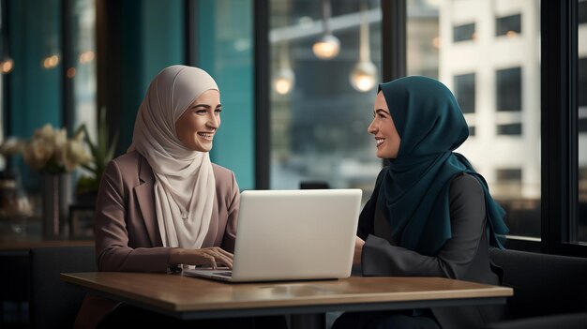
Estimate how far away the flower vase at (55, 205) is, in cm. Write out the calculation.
Edge pixels: (57, 174), (57, 239)
True size ≈ 34.6 cm
Apparent size = 239 − 174 = 65 px
Focal length ≈ 970 px
Depth = focal length × true size / apparent size = 970 × 34.6 / 65 = 516.3 cm
